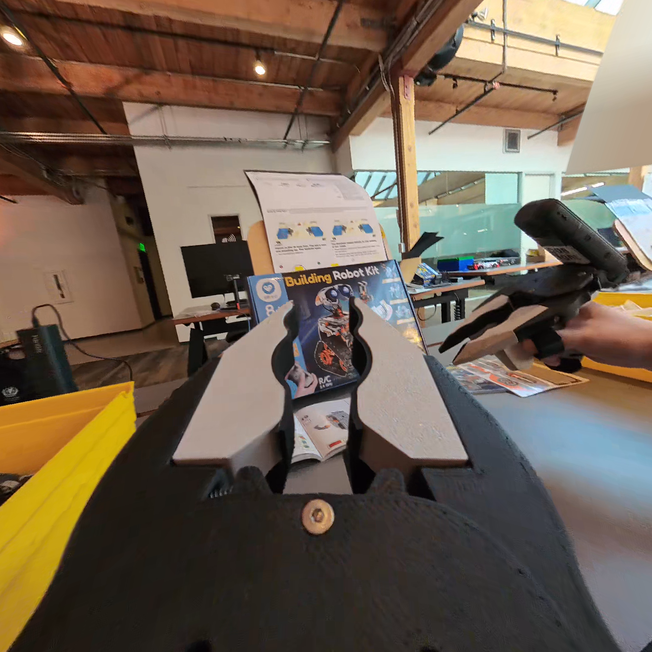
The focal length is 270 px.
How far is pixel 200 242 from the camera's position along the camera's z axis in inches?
168.59

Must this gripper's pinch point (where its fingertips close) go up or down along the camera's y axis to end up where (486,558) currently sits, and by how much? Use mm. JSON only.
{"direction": "down", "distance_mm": 53}

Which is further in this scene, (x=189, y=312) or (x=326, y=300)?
(x=189, y=312)

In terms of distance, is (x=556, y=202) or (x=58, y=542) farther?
(x=556, y=202)

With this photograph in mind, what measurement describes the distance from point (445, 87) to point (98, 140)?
495.0 centimetres

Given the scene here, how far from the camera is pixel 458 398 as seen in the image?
0.078m

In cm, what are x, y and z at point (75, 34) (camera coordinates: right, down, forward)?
(-246.3, -286.4, 269.1)

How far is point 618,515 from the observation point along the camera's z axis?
8.72 inches

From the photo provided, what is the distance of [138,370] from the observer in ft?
10.876

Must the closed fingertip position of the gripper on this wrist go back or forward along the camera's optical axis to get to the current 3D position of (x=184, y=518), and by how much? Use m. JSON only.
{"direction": "back", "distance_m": 0.103}

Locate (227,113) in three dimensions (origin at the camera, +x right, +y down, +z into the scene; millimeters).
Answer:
(-1469, -3156, 4058)

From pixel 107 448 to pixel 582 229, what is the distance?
1.756 feet

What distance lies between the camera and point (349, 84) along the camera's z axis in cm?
387.1

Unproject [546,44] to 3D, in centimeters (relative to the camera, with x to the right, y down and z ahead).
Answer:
(290.4, -371.5, 360.8)

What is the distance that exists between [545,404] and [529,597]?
0.451 m

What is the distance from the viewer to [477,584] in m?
0.042

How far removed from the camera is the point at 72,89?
304.6 centimetres

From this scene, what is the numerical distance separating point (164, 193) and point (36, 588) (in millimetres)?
4890

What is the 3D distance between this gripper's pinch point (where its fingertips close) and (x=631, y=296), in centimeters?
71.7

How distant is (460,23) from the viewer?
2412 millimetres

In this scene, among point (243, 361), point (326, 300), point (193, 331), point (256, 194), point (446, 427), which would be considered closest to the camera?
point (446, 427)

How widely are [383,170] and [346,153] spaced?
2.157 feet

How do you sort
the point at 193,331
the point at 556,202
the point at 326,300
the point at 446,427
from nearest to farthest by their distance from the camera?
the point at 446,427
the point at 556,202
the point at 326,300
the point at 193,331

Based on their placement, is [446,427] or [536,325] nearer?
[446,427]

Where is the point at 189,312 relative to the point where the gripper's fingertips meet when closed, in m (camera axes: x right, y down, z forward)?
(-0.889, -0.071, 1.637)

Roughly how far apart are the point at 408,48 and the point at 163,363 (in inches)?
175.15

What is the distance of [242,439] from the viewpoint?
0.222 ft
